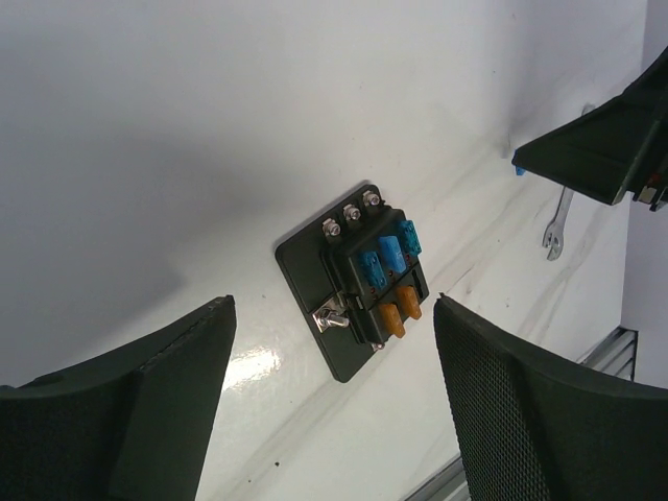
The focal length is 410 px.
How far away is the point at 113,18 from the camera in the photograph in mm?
125

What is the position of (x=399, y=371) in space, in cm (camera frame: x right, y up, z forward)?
(3.9, -7.0, 24.1)

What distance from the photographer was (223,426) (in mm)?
167

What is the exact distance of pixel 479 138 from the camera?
0.273 metres

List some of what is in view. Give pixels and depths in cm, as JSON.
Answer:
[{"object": "small black plastic fuse box", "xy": [360, 276], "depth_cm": 17.9}, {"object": "shiny white tabletop", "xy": [158, 157], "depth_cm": 13.8}]

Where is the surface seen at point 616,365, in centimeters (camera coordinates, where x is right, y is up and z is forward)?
(38.4, -15.4, 54.9)

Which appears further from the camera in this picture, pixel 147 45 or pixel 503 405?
pixel 147 45

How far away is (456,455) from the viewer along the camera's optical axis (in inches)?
11.72

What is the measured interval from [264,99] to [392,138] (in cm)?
7.9

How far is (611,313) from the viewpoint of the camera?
518 mm

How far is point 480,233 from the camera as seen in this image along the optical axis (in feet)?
0.938

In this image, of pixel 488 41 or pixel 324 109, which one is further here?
pixel 488 41

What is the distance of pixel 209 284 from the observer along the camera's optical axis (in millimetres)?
156

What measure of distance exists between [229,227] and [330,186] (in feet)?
0.179

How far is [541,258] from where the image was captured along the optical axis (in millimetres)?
358

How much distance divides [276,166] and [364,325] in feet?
0.278

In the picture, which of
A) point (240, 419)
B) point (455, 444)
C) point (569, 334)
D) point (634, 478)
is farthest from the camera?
point (569, 334)

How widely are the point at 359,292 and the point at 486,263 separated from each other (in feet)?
0.501
